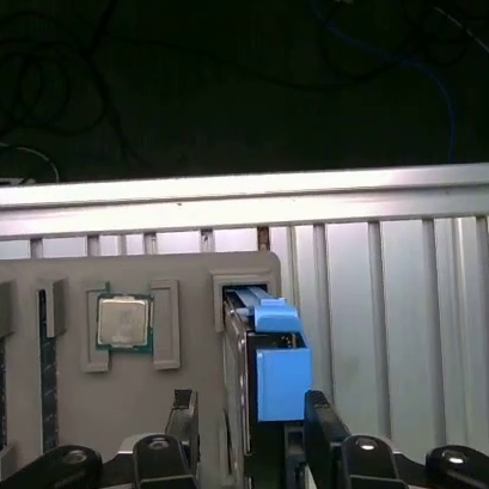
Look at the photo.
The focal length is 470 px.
distance camera the processor chip
Round it. -> 31 centimeters
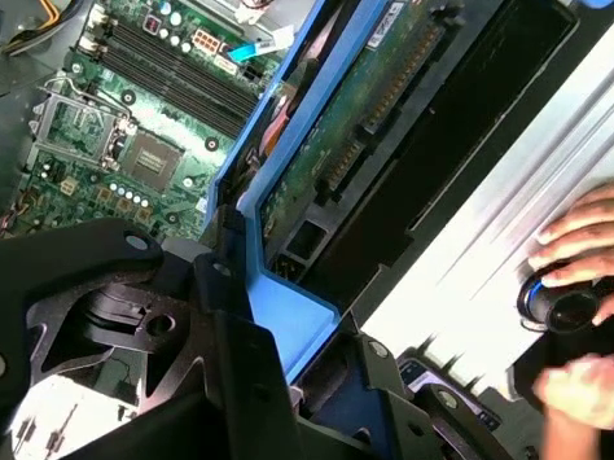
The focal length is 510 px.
distance camera the processor chip at column 150, row 163
Round it. -> 43 centimeters
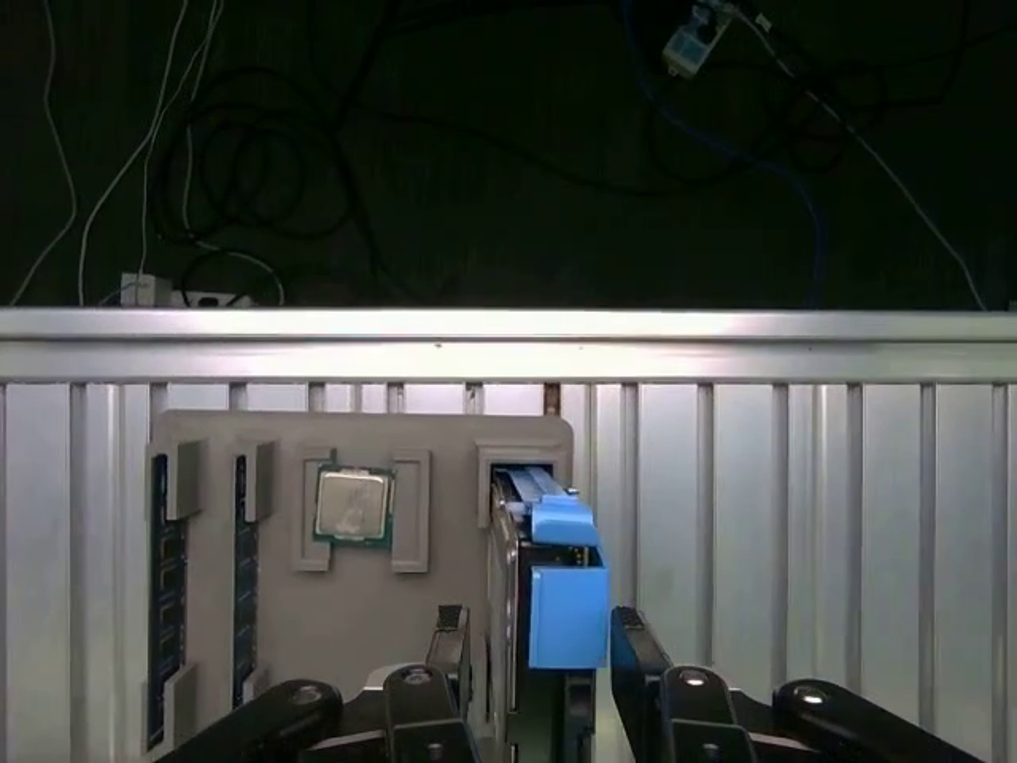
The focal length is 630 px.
distance camera the processor chip
Round it. -> 30 centimeters
